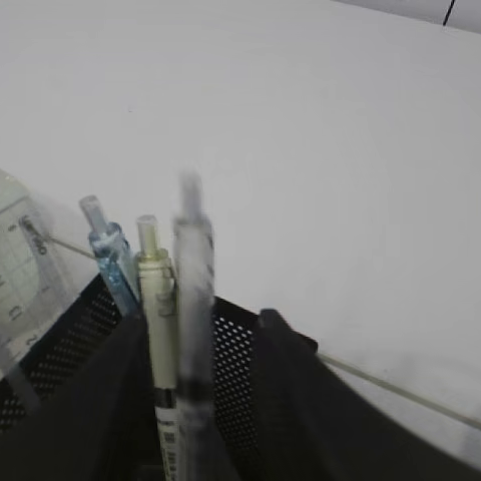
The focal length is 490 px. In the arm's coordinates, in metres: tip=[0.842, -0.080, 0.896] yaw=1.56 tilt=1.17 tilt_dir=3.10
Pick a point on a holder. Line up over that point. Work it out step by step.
Holder: pixel (233, 346)
Where the gripper would land: (176, 480)
Offset right in the picture ≈ 0.015 m
Offset up in the picture ≈ 0.014 m
Picture right, in the arm's axes = (cos(yaw), sin(yaw)) = (cos(1.56), sin(1.56)) = (0.011, 1.000)
Picture up, in the arm's axes = (-sin(yaw), cos(yaw)) = (-1.000, 0.011)
Move = offset right × picture right + offset up × picture up = 0.015 × (0.011, 1.000) + 0.014 × (-1.000, 0.011) = (-0.014, 0.015) m
New position = tip + move = (0.842, -0.080) + (-0.014, 0.015) = (0.828, -0.065) m
Distance to move = √((-0.014)² + 0.015²) = 0.021 m
Already lined up (within 0.02 m)? 0.021 ≥ 0.02, so no
